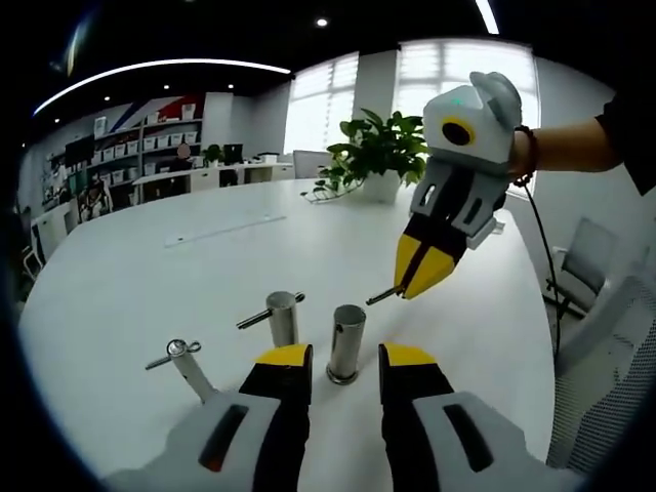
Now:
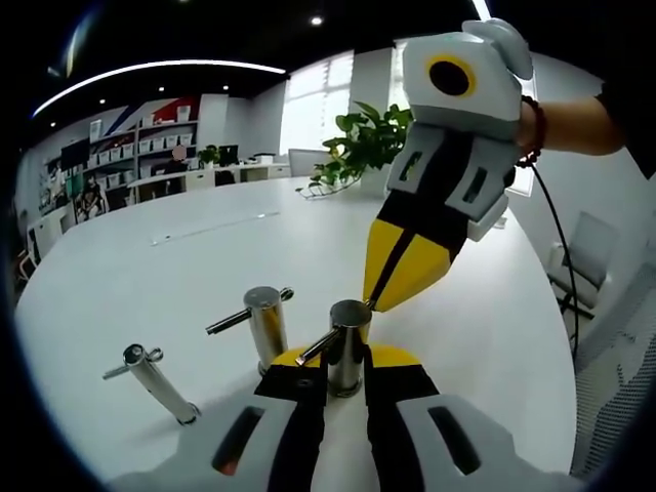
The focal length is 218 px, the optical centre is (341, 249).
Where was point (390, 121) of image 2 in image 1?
[392, 127]
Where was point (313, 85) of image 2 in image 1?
[317, 86]
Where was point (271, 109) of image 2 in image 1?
[275, 108]
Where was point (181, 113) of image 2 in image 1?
[186, 111]
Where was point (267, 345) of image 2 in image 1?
[282, 339]
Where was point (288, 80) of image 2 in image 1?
[293, 80]
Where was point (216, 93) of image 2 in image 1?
[221, 92]
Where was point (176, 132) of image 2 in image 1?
[181, 130]
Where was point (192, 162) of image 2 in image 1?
[196, 160]
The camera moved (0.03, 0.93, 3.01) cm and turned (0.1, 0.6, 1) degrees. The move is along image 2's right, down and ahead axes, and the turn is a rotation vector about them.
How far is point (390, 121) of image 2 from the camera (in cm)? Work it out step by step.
Match in image 1: (392, 127)
Lens distortion: too large to triangulate
Depth by eye ≈ 70.9 cm
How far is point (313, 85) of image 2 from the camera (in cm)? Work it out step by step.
Match in image 1: (317, 86)
Lens distortion: too large to triangulate
Depth by eye ≈ 319.3 cm
